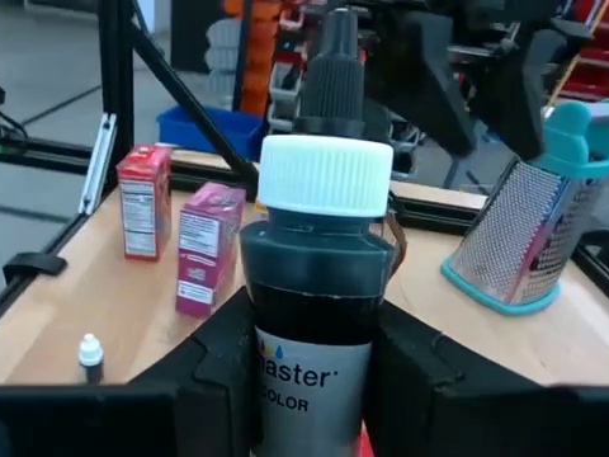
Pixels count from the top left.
<question>Could you tell me whether the white ribbed cap @ [325, 173] would fit into a gap 2.8 cm wide? Return a boolean.</question>
<answer>true</answer>
<question>Before I go further, how long is the white ribbed cap @ [325, 173] in cm?</question>
<answer>2.5</answer>
<question>Give the 3D distance separating the white ribbed cap @ [325, 173] and the dark bottle @ [316, 262]. (in cm)</question>
<answer>1.6</answer>
